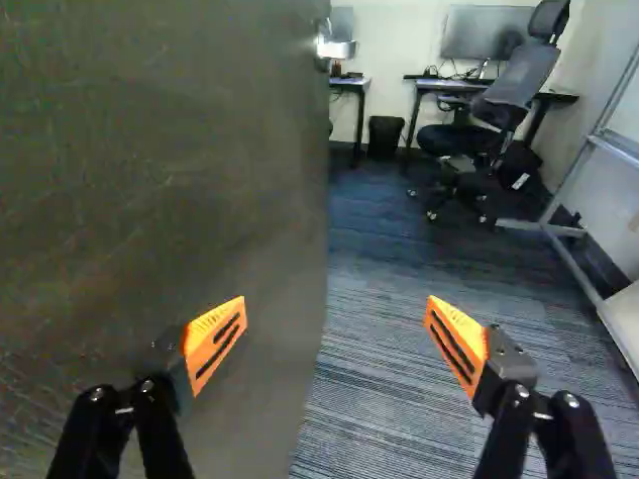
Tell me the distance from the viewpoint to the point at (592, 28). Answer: The depth is 1.62 m.
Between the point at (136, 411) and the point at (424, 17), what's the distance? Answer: I get 2.96 m.
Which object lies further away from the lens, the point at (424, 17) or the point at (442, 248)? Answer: I'd go with the point at (424, 17).
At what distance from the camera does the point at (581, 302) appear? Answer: Maybe 1.13 m.
